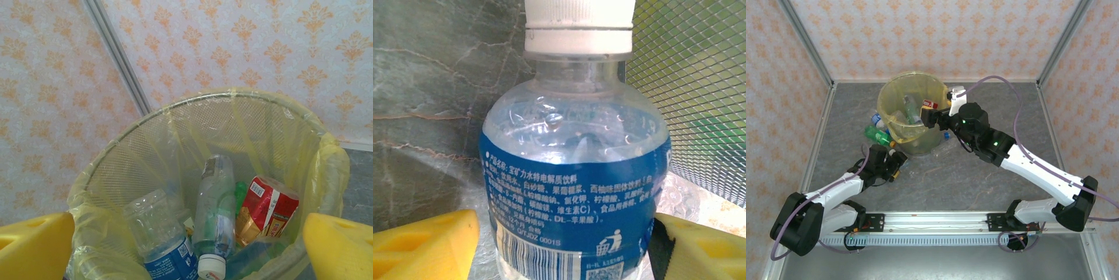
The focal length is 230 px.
For the fingertips to be even with the bin at <233, 96>, the arm must advance 23.3 cm.
The end effector points straight at the blue-labelled bottle at <160, 245> after shifting 3.5 cm left and 16.9 cm down.
To reach the bin at <233, 96>, the hand has to go right.
